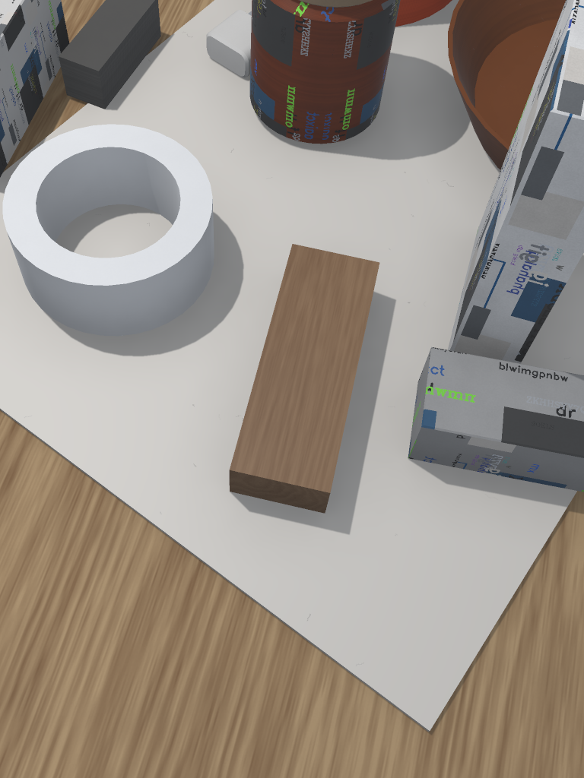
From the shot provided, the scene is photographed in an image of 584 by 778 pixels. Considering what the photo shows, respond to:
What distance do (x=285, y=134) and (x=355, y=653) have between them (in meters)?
0.319

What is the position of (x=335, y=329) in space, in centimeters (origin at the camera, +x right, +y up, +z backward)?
(2.3, 3.1, -46.5)

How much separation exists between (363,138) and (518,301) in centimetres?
19.6

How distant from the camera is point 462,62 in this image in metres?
0.569

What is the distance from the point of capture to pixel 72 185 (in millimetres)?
502

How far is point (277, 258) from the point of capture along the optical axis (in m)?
0.519

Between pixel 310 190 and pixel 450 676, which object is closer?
pixel 450 676

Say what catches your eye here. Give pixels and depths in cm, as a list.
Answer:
- block (304, 380): 45.0 cm

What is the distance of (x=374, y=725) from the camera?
40.1 centimetres

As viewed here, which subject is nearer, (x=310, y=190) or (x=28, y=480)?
(x=28, y=480)

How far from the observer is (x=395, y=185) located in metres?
0.552

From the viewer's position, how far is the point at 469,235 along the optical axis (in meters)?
0.536

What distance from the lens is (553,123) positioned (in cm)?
33.2

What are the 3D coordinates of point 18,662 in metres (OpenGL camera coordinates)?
(-0.125, -0.125, -0.405)

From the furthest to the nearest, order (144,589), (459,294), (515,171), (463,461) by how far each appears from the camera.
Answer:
(459,294) > (463,461) > (144,589) > (515,171)

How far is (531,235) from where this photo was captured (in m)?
0.386

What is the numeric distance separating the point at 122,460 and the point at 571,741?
25.2cm

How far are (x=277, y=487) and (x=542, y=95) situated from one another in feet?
0.699
